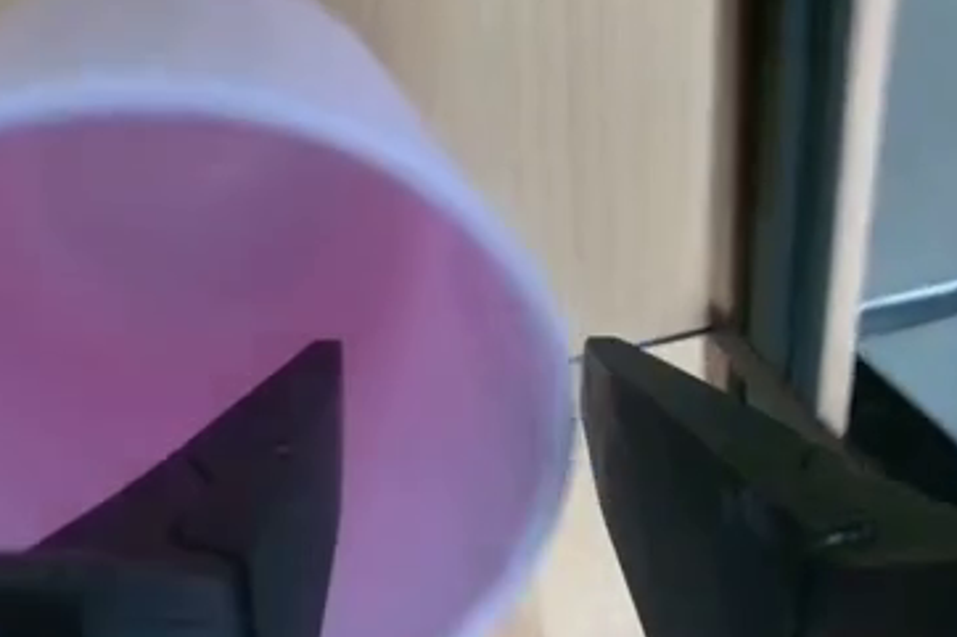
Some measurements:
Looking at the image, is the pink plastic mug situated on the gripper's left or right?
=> Confirmed: left.
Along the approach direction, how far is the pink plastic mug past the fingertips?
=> 65 mm along the approach axis.
